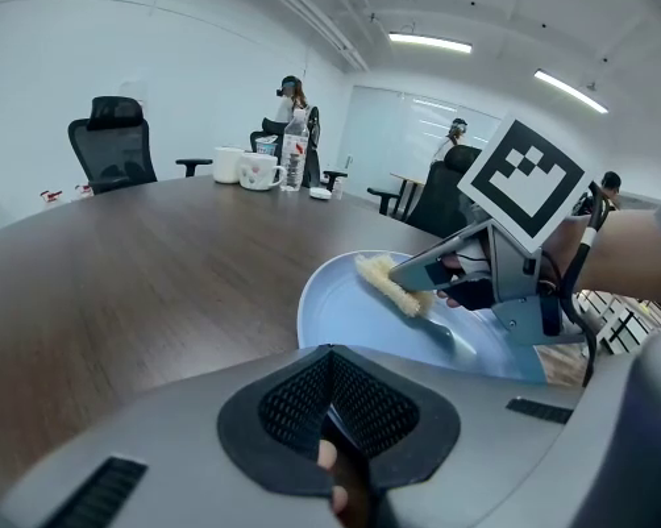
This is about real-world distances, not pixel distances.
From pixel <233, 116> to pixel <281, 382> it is 315.9 cm.
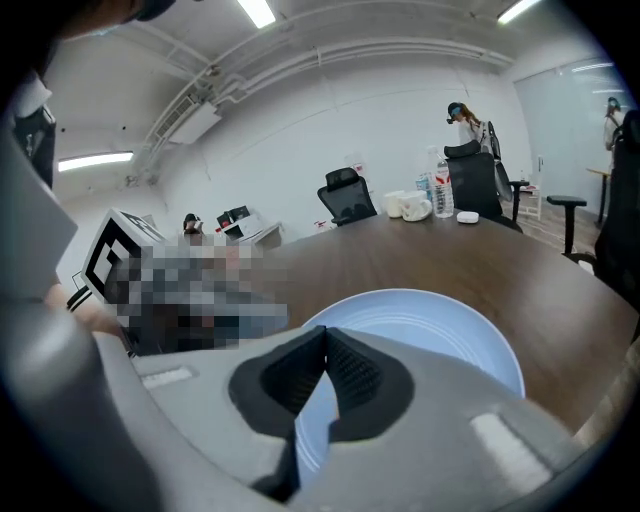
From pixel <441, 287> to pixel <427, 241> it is 17.7 cm.
